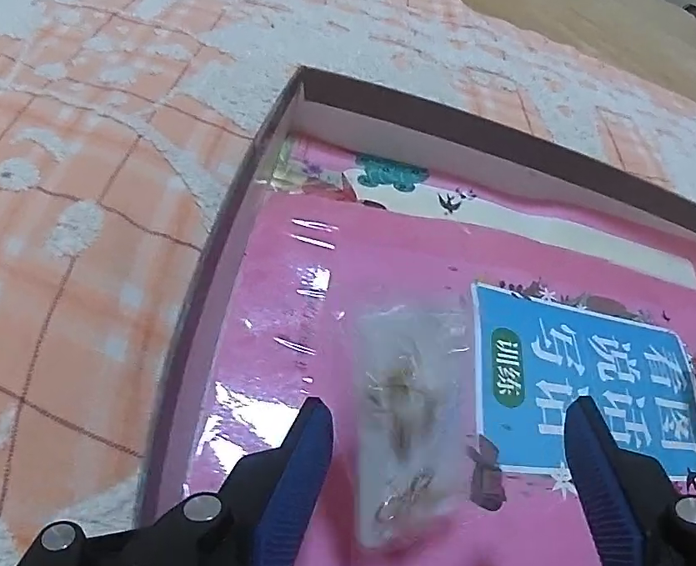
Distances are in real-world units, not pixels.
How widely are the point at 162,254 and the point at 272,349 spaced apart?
0.057m

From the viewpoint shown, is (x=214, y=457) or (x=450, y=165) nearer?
(x=214, y=457)

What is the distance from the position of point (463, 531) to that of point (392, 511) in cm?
2.7

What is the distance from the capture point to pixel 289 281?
0.638 feet

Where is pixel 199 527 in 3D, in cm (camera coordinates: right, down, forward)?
(-2.6, 3.9, 7.4)

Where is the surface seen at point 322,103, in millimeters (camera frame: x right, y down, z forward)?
(-14, -86, 239)

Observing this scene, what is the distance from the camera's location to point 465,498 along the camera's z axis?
0.154 meters

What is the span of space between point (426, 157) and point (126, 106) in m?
0.158

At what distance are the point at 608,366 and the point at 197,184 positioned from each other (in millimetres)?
194

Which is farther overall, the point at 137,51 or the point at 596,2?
the point at 596,2

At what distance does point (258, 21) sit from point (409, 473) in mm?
310

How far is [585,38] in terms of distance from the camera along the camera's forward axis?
55.1 centimetres

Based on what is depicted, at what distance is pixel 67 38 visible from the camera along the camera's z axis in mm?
263

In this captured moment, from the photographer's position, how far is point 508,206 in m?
0.257

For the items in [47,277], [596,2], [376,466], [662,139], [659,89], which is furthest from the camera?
[596,2]

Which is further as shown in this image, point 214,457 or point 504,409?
point 504,409

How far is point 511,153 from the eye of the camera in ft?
0.817

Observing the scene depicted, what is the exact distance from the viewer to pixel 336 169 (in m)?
0.242

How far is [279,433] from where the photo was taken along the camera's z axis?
156mm

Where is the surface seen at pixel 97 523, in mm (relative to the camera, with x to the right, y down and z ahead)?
(-76, 68, 125)

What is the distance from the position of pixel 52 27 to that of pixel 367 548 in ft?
1.129

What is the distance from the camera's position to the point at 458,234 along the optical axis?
0.234 m

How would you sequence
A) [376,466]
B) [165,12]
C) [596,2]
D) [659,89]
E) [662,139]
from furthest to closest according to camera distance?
[596,2], [659,89], [662,139], [165,12], [376,466]
